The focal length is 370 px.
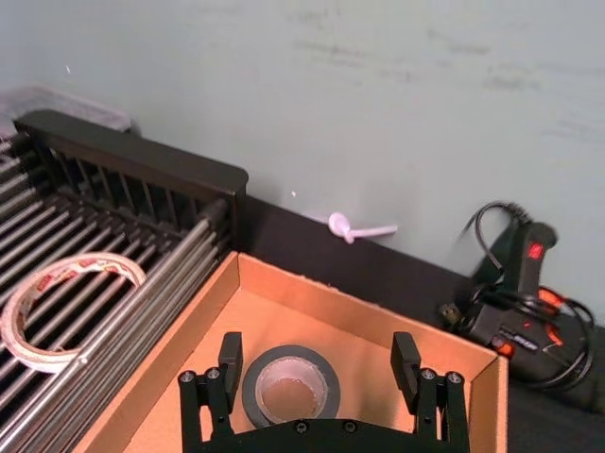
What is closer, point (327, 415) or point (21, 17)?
point (327, 415)

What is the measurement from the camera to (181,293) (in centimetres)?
24.6

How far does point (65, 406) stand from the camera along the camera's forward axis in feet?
0.570

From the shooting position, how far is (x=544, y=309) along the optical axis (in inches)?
9.81

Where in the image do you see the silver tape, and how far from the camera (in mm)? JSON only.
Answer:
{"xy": [293, 385], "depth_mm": 251}

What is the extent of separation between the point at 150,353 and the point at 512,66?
0.283 m

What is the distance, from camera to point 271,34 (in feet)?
0.935

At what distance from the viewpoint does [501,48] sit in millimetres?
227

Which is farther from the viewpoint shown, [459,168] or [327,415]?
[459,168]

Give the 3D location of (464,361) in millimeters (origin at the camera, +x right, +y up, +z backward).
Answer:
(108, -88, -251)

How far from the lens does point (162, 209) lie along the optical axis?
1.089 ft

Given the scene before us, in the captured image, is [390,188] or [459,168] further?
[390,188]

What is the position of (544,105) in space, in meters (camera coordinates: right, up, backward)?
(0.154, 0.081, -0.236)

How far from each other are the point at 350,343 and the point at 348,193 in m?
0.139

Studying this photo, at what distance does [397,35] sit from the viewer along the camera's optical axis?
247 mm

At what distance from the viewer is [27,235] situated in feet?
1.056

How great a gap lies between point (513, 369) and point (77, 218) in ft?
1.223

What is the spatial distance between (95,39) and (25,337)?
0.949 ft
